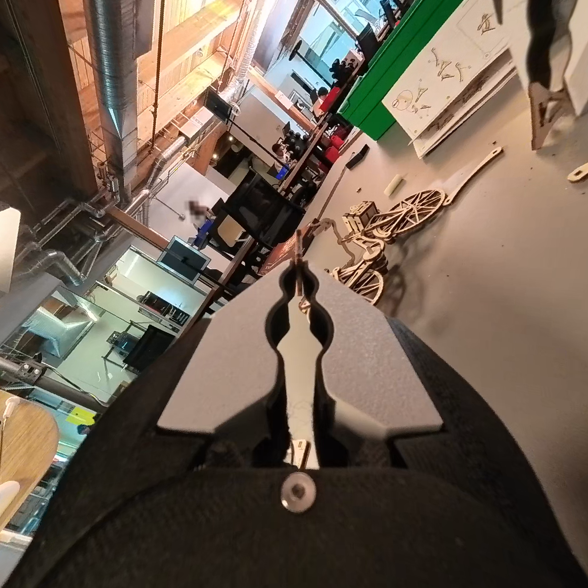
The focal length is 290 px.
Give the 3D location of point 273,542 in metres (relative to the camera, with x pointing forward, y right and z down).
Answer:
(0.045, -0.003, 0.038)

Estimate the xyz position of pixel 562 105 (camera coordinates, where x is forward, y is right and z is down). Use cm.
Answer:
(18.3, 17.4, -12.2)

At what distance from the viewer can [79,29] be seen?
9.468 feet

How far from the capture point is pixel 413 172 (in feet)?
1.15

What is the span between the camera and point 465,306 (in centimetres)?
16.7

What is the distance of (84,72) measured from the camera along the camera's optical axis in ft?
11.70

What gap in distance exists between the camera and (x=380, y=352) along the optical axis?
8.3 centimetres

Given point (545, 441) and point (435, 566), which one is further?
point (545, 441)

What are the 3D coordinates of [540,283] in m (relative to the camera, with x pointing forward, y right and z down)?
(0.137, 0.119, -0.005)

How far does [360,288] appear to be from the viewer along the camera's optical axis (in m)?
0.23

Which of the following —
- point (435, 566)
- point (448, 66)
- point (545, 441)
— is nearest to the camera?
point (435, 566)

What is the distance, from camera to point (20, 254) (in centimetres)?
392.9

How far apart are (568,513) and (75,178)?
214.33 inches

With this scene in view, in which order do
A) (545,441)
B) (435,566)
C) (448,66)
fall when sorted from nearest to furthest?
1. (435,566)
2. (545,441)
3. (448,66)

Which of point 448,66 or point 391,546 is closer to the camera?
point 391,546

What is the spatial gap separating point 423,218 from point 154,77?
5671mm

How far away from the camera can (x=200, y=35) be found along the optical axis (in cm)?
488.9

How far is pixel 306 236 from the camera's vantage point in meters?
0.58

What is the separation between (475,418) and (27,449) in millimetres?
396

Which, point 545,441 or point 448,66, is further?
point 448,66

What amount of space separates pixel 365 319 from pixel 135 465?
0.07 meters
